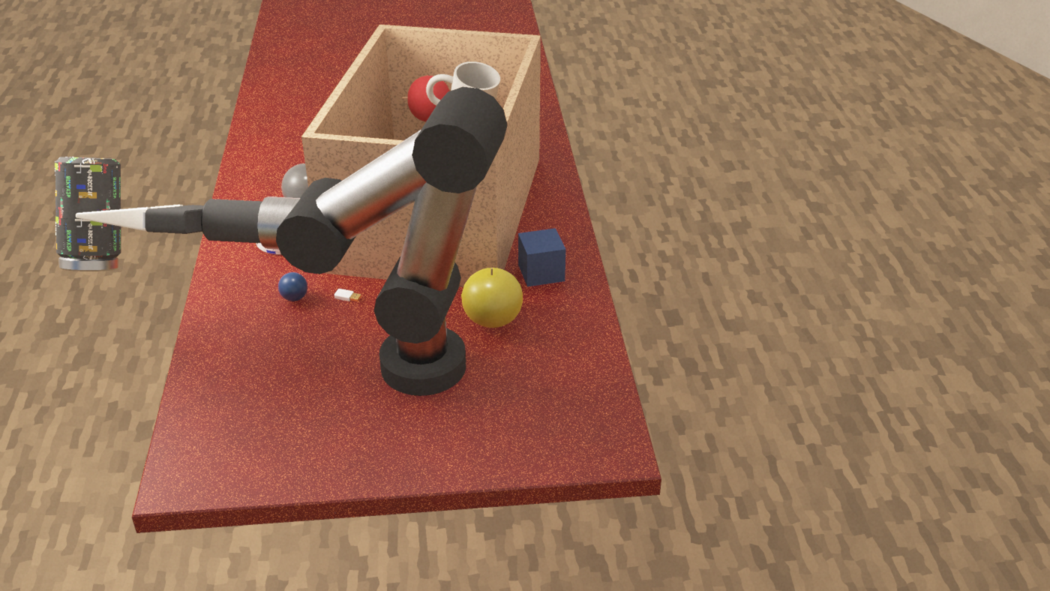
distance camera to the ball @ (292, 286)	1.49 m
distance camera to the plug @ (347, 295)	1.51 m
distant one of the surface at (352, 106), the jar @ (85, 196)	The surface at (352, 106)
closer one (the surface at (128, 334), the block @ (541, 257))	The block @ (541, 257)
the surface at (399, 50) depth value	1.75 m
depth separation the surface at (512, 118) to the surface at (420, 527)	0.72 m
